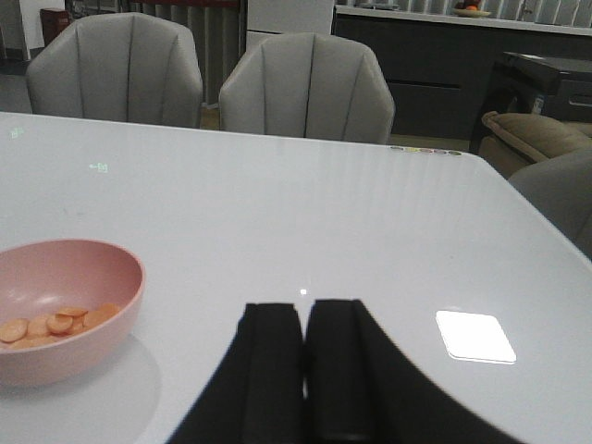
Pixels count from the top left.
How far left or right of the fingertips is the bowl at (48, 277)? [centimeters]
left by 20.5 centimeters

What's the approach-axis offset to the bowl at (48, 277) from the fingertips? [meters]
approximately 0.234 meters

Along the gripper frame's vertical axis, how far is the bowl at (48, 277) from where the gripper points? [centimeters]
down by 11.2 centimeters

